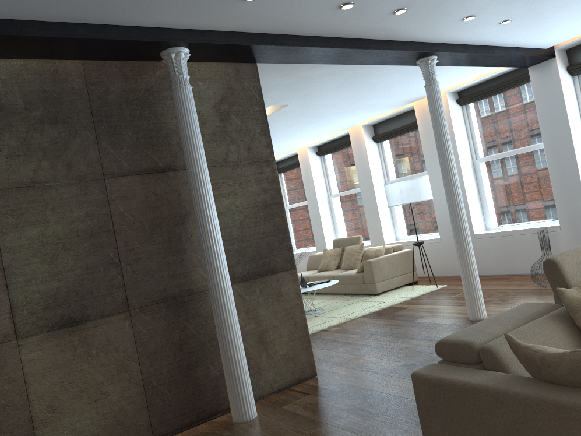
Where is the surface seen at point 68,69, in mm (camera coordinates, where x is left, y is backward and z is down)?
(1635, -3798, -1092)

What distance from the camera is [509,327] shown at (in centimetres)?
260

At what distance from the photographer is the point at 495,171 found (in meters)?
8.18

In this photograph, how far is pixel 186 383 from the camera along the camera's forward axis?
4.01 metres

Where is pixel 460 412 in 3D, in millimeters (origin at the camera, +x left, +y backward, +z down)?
(-750, -2283, 857)

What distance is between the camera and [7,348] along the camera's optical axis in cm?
338

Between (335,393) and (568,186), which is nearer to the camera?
(335,393)

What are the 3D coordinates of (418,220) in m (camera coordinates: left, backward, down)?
(-2.38, -9.64, 0.05)

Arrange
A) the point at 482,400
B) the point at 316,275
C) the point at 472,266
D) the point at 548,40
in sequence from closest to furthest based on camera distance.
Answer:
1. the point at 482,400
2. the point at 472,266
3. the point at 548,40
4. the point at 316,275

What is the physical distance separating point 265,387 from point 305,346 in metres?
0.52

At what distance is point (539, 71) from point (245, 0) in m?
5.07

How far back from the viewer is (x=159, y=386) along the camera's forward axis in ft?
12.8

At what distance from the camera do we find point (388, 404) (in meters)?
3.72

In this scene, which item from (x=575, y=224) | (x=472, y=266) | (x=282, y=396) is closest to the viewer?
(x=282, y=396)

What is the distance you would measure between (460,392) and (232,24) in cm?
307

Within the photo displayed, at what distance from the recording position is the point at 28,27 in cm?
328

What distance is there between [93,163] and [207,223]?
37.3 inches

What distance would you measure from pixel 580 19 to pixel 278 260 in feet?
14.1

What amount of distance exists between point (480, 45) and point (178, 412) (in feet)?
16.4

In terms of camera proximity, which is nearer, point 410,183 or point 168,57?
point 168,57

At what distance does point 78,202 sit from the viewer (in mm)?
3731

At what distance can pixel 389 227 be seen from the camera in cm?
1009

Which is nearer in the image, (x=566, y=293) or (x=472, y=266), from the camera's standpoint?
(x=566, y=293)
